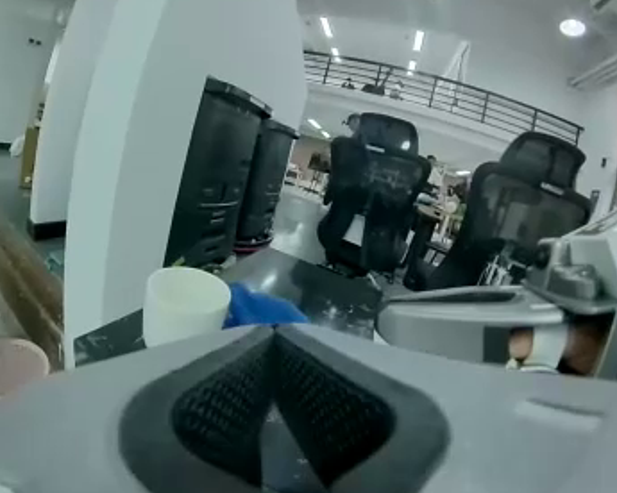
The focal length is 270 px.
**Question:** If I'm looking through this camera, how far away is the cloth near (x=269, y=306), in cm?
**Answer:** roughly 33.5 cm

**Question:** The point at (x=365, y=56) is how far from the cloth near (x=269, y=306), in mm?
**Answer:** roughly 7568 mm

